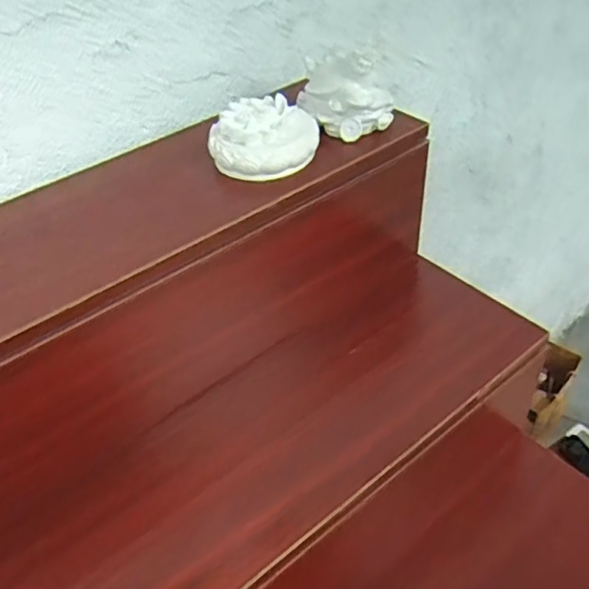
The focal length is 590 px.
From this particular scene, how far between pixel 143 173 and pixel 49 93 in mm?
125

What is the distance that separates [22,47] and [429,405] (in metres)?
0.545

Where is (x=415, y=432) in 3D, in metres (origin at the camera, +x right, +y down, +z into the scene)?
(0.119, 0.136, 0.575)

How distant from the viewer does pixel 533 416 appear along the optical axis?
1.458 metres

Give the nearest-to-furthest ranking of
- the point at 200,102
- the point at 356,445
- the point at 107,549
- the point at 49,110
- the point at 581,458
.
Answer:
the point at 107,549 < the point at 356,445 < the point at 49,110 < the point at 200,102 < the point at 581,458

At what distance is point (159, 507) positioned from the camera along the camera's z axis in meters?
0.536

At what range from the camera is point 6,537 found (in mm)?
578

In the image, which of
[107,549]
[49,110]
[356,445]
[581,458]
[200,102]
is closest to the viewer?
[107,549]

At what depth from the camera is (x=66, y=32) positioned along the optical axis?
61.2 centimetres

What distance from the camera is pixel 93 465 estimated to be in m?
0.606

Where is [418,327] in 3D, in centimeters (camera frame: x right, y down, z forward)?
(13.8, 3.6, 65.3)

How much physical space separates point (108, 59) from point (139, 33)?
0.157ft

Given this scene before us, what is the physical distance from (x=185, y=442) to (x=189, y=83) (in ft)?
1.406

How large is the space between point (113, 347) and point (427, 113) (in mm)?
739

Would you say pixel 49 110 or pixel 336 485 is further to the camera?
pixel 49 110

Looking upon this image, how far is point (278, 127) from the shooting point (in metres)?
0.583

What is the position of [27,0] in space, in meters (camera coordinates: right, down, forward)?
(-0.262, -0.289, 0.575)

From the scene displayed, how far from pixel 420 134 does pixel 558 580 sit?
1.637 ft

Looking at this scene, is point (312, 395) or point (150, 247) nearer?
point (150, 247)

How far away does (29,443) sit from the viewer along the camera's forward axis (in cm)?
58.3

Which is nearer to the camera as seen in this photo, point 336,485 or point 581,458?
point 336,485

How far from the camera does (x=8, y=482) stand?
0.579 metres

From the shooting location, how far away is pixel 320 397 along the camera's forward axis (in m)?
0.617
